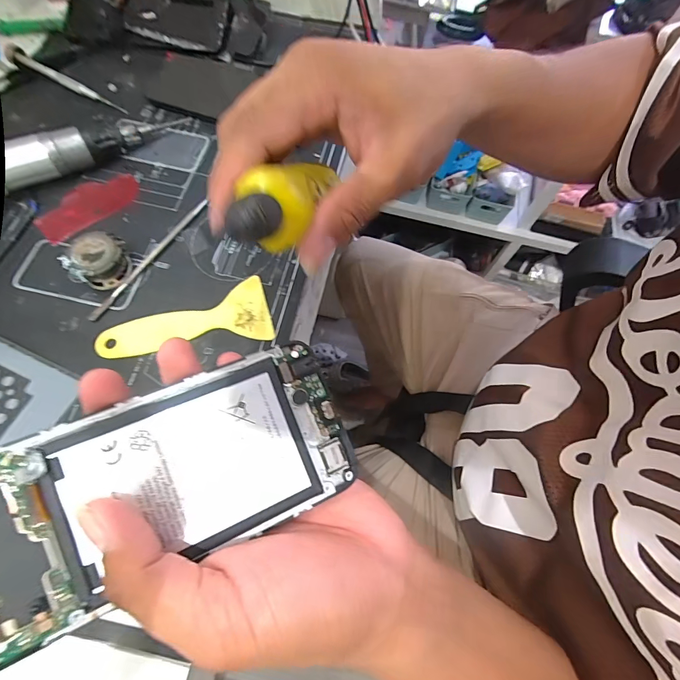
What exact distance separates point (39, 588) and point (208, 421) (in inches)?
3.15

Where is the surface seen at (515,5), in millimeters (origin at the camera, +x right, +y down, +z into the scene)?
(339, -647, 720)

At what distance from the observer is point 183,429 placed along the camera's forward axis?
157 millimetres

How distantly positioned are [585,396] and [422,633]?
0.672 ft

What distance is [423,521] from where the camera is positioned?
0.410 m

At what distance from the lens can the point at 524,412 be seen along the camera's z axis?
29.3 cm

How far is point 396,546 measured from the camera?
16.5 cm

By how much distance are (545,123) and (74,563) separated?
353 mm

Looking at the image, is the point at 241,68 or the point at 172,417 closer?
the point at 172,417

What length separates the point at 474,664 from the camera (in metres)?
0.163

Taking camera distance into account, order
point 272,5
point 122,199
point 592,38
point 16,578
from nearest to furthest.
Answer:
point 16,578 → point 122,199 → point 272,5 → point 592,38

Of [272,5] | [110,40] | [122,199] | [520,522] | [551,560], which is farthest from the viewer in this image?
[272,5]

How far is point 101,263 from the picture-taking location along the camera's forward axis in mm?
269

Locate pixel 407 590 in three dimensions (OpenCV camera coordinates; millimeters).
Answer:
(29, 106, 158)

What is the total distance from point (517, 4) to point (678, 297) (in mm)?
831

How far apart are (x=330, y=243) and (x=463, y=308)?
36.5 centimetres

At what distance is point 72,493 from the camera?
0.467 ft

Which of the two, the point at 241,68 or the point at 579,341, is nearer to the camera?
the point at 579,341

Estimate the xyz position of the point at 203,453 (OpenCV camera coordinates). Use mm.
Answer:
(-58, 48, 158)

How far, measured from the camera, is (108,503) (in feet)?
0.451

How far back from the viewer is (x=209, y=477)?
0.158 meters

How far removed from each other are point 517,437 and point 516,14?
2.861 ft
